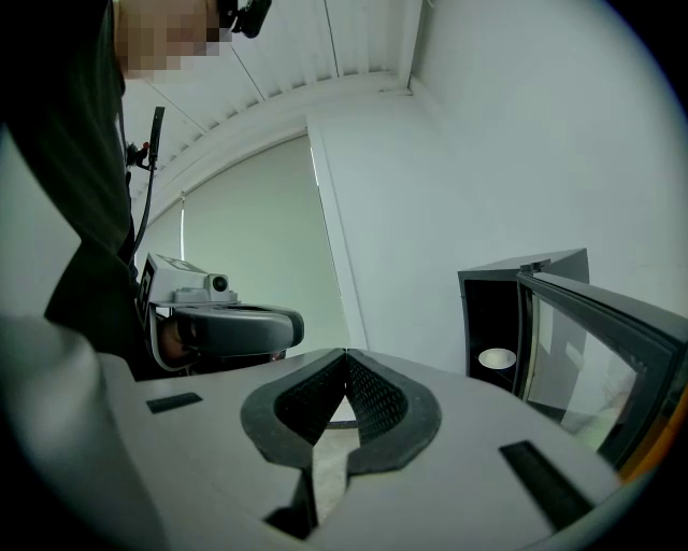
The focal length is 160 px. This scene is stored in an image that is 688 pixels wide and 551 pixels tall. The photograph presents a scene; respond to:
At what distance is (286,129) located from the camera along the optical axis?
1175mm

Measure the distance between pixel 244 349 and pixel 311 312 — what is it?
1085 mm

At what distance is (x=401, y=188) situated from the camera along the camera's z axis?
38.06 inches

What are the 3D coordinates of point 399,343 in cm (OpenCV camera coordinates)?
(33.8, 46.2, 95.3)

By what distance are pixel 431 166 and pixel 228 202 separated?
69.44 inches

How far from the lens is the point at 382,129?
3.266ft

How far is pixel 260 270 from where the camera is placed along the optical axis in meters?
1.206

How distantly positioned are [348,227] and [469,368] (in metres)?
1.019

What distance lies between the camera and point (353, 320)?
1006mm

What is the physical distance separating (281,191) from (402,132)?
3.457ft

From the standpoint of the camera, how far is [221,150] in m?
1.231

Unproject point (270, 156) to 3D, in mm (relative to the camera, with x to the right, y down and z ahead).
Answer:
(-697, -1054, 1237)

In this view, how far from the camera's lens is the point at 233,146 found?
123.5cm

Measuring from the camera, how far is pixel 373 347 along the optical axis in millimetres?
983

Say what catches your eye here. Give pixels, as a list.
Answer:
- plate (495, 358)

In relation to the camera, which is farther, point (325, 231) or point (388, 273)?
point (325, 231)

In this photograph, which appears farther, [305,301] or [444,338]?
[305,301]
